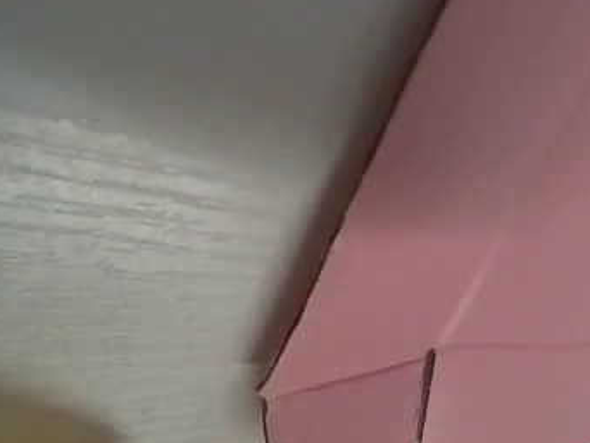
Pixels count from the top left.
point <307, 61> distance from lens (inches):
2.9
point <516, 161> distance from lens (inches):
4.1
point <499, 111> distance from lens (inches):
3.7
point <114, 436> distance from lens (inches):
3.6
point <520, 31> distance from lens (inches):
3.5
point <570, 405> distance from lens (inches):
7.1
